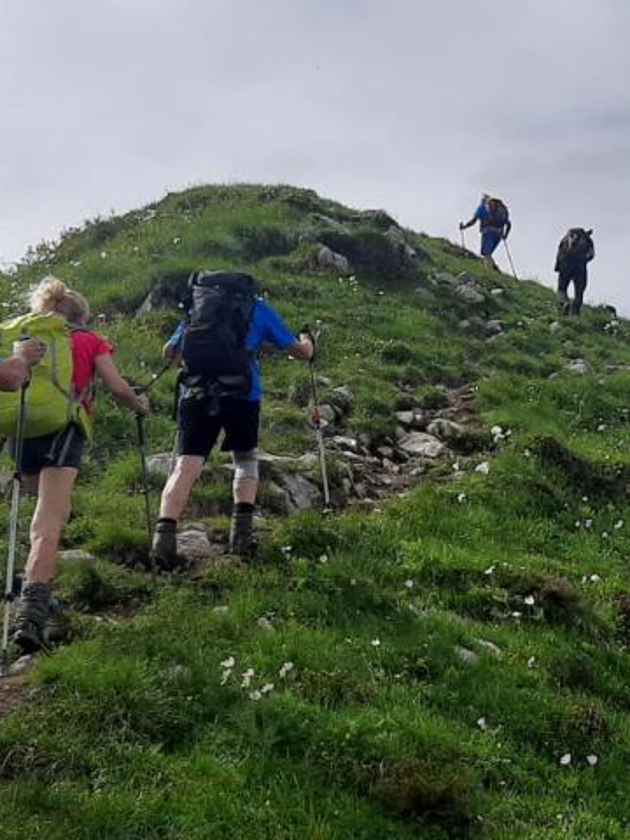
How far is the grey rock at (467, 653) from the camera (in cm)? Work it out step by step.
Opposite edges: (453, 649), (478, 661)
Real size ≈ 23.1 cm
Size in pixels = sqrt((478 - 453)^2 + (661 - 649)^2) = 28 px
Focal length ≈ 980 px
Distance from the camera = focal length * real size / size in pixels = 980 * 23.1 / 28 = 808.5 cm
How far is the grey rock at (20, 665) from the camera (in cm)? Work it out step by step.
Opposite edges: (7, 674), (34, 656)
Real size ≈ 24.5 cm
Size in pixels = sqrt((34 - 7)^2 + (674 - 656)^2) = 32 px
Distance from the camera = focal length * real size / size in pixels = 980 * 24.5 / 32 = 750.3 cm
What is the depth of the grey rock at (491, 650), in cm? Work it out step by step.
Opposite edges: (478, 639), (502, 657)
Real size ≈ 26.2 cm
Size in pixels = sqrt((502 - 478)^2 + (657 - 639)^2) = 30 px
Distance from the camera = focal length * real size / size in pixels = 980 * 26.2 / 30 = 855.9 cm
